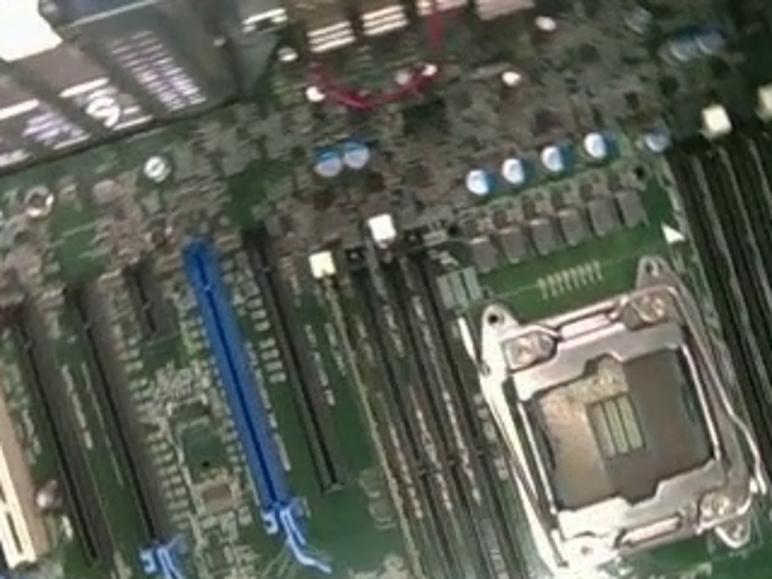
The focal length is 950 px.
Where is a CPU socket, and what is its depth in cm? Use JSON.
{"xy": [630, 445], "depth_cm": 32.2}
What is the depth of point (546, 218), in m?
0.322
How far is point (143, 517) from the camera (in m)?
0.310
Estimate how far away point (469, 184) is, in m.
0.316
